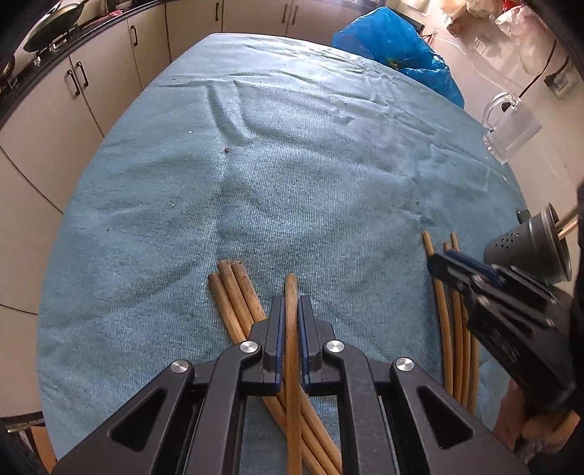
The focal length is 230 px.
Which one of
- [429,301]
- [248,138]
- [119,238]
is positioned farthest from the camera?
[248,138]

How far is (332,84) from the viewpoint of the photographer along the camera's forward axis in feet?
0.753

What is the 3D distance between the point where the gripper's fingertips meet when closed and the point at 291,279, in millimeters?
14

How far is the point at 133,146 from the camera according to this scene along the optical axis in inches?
5.77

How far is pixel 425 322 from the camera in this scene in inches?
5.50

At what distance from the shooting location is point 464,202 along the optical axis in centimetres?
20.1

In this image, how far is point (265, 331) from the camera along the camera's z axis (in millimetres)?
92

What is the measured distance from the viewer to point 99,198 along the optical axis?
0.125 m

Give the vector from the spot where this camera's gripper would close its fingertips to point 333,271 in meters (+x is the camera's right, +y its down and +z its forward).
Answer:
(0.028, -0.018, 0.010)

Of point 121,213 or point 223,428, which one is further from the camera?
point 121,213

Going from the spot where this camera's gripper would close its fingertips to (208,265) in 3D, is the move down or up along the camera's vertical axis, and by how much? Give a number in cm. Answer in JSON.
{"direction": "up", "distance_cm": 2.2}

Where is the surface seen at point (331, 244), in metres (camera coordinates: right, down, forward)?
(0.027, 0.000, 0.147)

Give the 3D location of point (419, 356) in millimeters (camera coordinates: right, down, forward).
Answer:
(95, 82, 129)

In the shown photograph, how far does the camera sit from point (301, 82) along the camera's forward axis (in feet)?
0.717

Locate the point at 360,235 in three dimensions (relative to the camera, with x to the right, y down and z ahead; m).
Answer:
(0.050, -0.006, 0.154)

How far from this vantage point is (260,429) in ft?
0.317

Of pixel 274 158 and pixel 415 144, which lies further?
pixel 415 144

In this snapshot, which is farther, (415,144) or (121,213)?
(415,144)

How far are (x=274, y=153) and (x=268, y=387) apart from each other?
158 millimetres

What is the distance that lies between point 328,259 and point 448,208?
6.07 inches

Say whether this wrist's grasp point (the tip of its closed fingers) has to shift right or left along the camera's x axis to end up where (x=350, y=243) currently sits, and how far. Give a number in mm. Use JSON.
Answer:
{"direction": "right", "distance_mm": 42}

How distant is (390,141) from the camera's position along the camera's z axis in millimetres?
204

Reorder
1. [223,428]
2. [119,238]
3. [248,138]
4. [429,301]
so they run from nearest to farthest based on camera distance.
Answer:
1. [223,428]
2. [119,238]
3. [429,301]
4. [248,138]

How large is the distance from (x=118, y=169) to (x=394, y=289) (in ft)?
0.764

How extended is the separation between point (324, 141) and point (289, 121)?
38 millimetres

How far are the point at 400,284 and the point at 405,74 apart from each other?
50.2cm

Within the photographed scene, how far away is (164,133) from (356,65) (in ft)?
1.070
